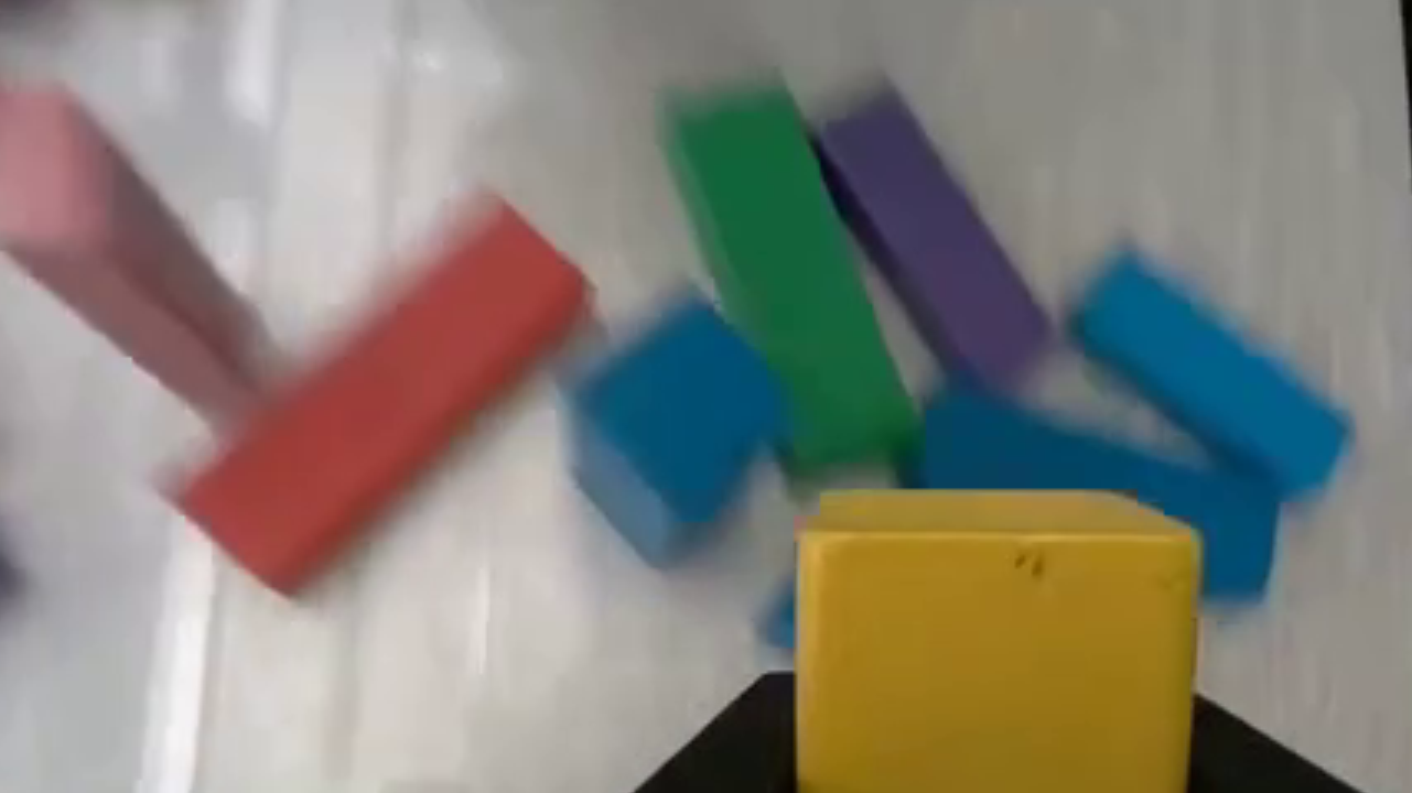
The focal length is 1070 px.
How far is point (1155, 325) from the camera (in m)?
0.260
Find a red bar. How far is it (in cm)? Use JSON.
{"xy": [381, 394], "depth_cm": 21.4}
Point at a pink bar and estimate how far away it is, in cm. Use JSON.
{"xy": [110, 239], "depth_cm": 15.6}
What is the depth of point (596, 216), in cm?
24.8
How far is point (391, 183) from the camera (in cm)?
23.9
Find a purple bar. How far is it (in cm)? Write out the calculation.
Position in the image: (927, 232)
Edge pixels: (841, 109), (1020, 383)
Size in pixels = sqrt((1020 - 841)^2 + (383 - 109)^2) = 327 px
Actual size: about 7.8 cm
Depth = focal length * actual size / size in pixels = 1070 * 7.8 / 327 = 25.5 cm
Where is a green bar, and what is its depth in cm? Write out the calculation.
Position in the image: (791, 265)
Edge pixels: (717, 94), (858, 465)
Size in pixels = sqrt((858 - 717)^2 + (465 - 94)^2) = 397 px
Actual size: about 9.3 cm
Depth = focal length * actual size / size in pixels = 1070 * 9.3 / 397 = 25.1 cm
